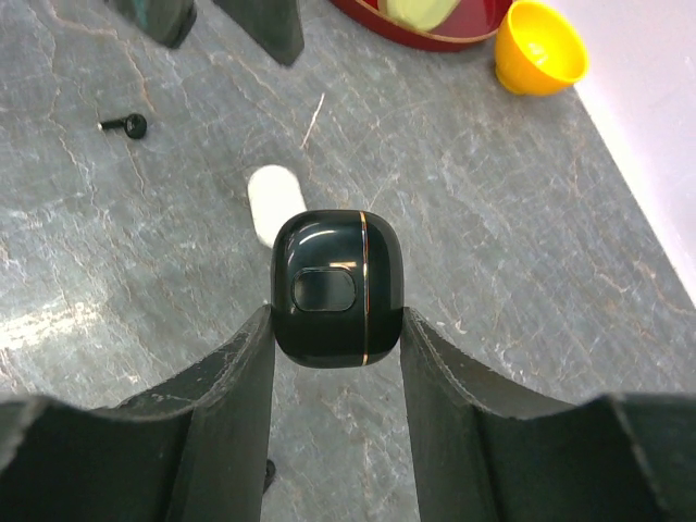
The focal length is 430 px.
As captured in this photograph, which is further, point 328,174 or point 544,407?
point 328,174

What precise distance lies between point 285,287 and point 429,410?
2.29 inches

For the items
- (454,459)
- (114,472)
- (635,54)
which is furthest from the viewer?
(635,54)

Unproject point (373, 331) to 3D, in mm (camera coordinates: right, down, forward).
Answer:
(9, 22, 137)

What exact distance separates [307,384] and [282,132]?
0.21 meters

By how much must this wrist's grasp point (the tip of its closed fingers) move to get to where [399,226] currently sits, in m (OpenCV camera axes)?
(0.049, -0.051, 0.224)

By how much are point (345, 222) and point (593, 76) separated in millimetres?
589

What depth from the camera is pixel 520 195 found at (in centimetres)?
44.5

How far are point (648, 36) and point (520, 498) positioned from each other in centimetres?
63.7

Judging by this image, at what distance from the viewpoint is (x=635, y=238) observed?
1.627 feet

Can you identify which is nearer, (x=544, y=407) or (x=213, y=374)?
(x=544, y=407)

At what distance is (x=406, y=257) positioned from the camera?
36.5 cm

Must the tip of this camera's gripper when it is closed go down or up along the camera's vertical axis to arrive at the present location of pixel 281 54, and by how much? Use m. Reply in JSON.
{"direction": "up", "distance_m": 0.110}

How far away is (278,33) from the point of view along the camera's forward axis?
0.18m

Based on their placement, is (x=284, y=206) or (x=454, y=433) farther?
(x=284, y=206)

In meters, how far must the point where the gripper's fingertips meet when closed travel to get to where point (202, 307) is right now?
0.17

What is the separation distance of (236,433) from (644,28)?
0.65 metres

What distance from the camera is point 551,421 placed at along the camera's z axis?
0.04 m

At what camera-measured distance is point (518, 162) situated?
1.515ft

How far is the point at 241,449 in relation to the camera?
0.09 metres

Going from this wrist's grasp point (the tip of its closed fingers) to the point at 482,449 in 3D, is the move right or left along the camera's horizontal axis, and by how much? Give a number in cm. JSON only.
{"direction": "right", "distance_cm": 2.2}

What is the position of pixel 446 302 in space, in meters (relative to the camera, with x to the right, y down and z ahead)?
(0.086, 0.035, 0.365)

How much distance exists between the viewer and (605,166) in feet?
1.71

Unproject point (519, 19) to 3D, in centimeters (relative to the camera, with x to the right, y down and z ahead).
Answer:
(19.7, -27.6, 47.8)

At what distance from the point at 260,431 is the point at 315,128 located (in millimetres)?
311

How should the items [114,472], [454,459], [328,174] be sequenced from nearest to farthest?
[114,472], [454,459], [328,174]

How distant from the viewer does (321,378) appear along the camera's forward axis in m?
0.30
